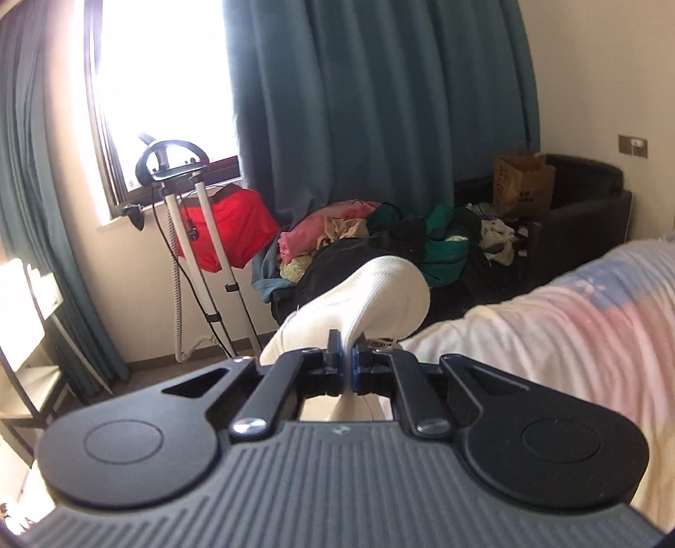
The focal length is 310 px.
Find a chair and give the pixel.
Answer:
[25,304]

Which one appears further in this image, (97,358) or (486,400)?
(97,358)

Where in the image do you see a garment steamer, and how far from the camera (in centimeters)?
[187,246], 81.6 centimeters

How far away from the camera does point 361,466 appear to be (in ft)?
0.151

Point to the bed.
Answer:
(570,321)

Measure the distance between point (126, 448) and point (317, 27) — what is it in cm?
144.7

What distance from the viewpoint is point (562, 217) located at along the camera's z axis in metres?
0.841

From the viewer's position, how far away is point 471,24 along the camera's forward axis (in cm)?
113.4

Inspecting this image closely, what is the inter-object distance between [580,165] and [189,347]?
2.199 metres

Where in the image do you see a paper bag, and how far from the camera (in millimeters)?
[523, 181], 1180 millimeters

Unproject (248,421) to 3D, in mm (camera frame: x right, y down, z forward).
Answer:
(-20, 33, 58)

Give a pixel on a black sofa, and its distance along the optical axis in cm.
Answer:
(591, 211), 84.2 cm

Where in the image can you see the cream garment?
[380,291]

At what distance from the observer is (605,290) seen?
0.466 metres

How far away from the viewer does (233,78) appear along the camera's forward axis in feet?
3.547

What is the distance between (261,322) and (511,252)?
111.4cm

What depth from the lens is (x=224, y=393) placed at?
68 millimetres

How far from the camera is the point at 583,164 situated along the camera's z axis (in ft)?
3.638

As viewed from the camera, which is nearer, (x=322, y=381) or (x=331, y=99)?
(x=322, y=381)

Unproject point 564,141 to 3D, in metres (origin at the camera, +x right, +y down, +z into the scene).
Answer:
(1.155, -0.636, 1.256)

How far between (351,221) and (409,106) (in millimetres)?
599

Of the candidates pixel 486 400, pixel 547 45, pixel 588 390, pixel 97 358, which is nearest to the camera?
pixel 486 400

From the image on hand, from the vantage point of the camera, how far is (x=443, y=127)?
1.292 meters
